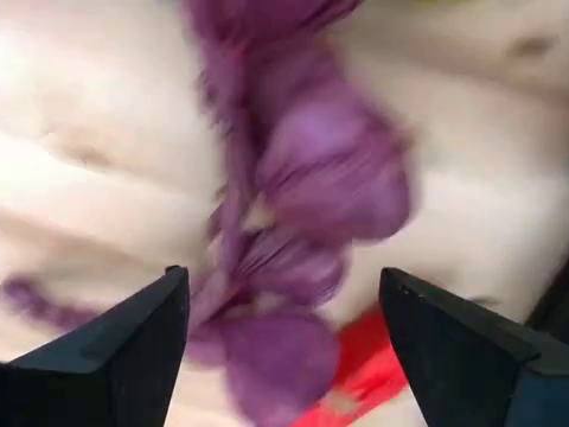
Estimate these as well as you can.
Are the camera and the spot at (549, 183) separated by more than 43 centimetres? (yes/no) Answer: No.
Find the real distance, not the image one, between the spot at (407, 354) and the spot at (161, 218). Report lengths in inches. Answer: 5.6 inches.
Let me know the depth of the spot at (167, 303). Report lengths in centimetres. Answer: 8.1 centimetres.
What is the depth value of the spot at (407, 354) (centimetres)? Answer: 9.5 centimetres.
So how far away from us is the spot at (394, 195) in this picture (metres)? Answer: 0.104 metres.
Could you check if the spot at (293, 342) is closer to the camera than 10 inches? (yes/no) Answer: Yes.
